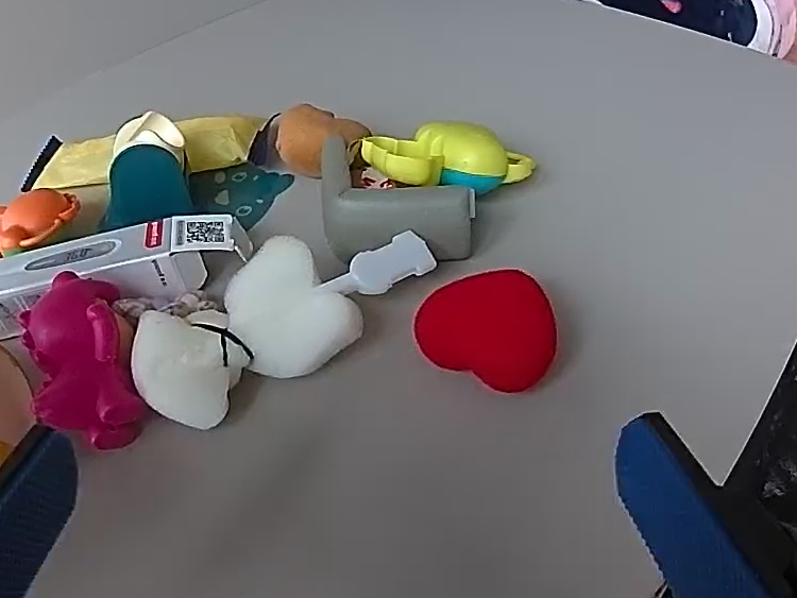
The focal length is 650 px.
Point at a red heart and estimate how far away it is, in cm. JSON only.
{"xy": [491, 325], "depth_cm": 20.6}
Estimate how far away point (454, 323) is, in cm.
21.2
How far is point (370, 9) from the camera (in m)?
0.51
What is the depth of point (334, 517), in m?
0.18
